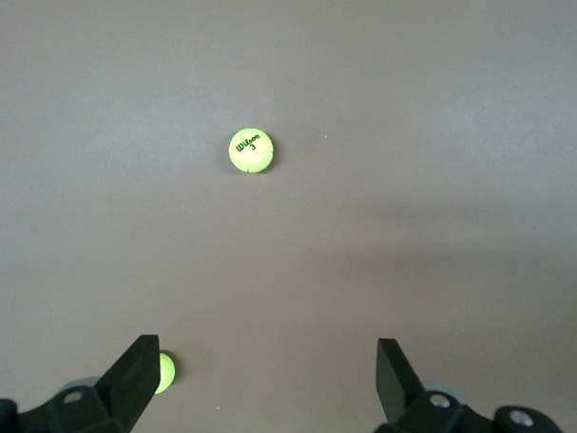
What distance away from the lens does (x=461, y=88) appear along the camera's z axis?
23.35 inches

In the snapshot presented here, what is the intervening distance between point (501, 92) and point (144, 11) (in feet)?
1.93

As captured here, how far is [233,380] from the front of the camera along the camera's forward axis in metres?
0.67

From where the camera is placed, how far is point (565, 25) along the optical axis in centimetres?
57.8

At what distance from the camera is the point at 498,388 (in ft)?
2.18

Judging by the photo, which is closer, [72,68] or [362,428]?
[72,68]

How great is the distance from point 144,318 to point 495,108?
70.0 cm

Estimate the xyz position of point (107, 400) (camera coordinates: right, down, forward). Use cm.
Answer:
(-5.8, 5.9, 11.7)

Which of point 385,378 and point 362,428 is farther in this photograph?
point 362,428

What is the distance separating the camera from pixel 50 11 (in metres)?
0.59

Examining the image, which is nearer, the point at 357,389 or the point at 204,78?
the point at 204,78

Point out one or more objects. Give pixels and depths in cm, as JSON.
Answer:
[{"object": "tennis ball", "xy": [251, 150], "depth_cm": 55.3}]

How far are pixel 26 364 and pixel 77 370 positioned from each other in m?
0.09

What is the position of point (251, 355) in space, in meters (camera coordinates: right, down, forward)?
(-0.067, 0.251, 0.663)

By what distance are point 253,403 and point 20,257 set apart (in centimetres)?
48.9

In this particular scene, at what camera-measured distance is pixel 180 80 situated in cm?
59.8

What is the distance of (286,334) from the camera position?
65.6 cm

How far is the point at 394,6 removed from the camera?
57.7 centimetres
